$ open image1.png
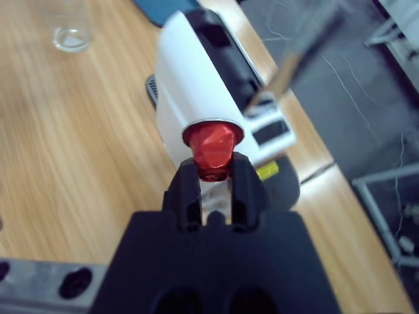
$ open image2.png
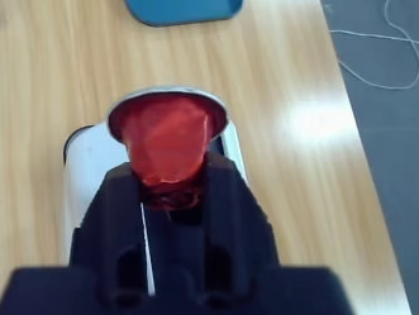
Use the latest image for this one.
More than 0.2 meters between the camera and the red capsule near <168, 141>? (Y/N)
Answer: N
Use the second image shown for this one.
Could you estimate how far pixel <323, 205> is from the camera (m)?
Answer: 0.49 meters
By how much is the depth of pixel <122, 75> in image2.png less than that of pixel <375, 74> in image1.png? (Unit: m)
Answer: 1.95 meters
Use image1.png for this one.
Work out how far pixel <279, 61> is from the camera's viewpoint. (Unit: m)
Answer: 1.79 meters
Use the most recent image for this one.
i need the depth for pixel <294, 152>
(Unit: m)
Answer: 0.50 meters
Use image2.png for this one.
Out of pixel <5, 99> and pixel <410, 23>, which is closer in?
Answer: pixel <5, 99>
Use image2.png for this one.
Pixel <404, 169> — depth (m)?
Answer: 1.69 meters
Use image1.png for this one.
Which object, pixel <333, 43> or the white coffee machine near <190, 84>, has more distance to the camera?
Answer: pixel <333, 43>
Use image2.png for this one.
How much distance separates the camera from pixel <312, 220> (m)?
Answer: 0.48 meters
